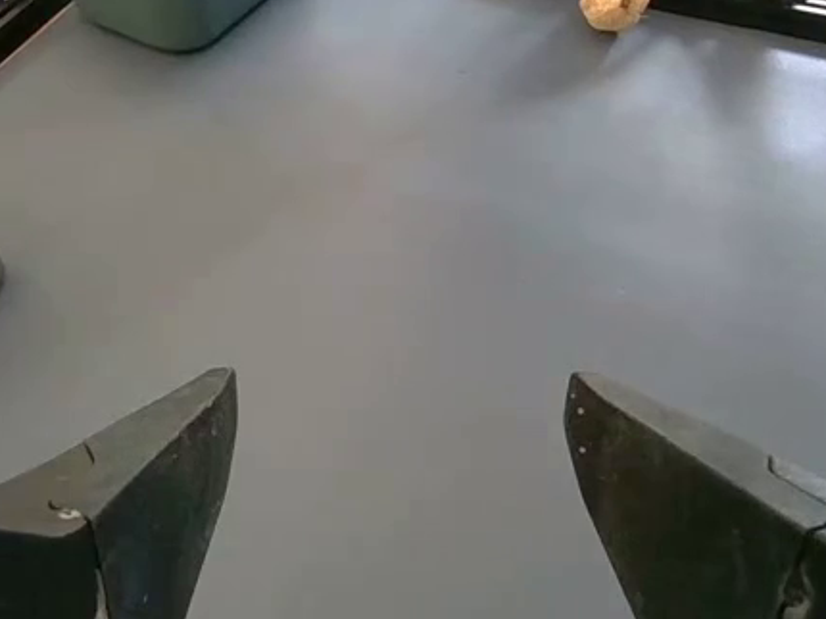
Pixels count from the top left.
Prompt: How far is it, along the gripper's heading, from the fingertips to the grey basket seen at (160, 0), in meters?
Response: Roughly 0.340 meters ahead of the tips.

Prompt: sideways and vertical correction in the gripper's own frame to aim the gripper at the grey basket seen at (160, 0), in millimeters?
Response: In the gripper's frame, pointing the fingers straight at the grey basket seen at (160, 0) calls for a shift of 125 millimeters left and 100 millimeters up.

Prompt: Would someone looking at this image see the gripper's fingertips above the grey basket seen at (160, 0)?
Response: No.

